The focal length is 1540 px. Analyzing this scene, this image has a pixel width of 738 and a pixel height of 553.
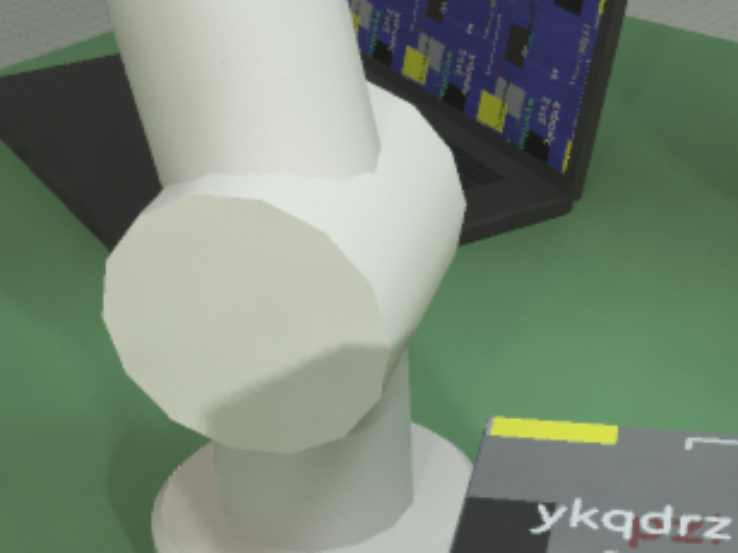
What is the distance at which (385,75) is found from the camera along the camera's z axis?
995 millimetres

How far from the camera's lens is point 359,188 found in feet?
1.594

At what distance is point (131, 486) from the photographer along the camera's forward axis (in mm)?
642

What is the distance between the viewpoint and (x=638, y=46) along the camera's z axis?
1.069 metres

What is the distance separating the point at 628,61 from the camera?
1045mm

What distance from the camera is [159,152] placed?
489mm
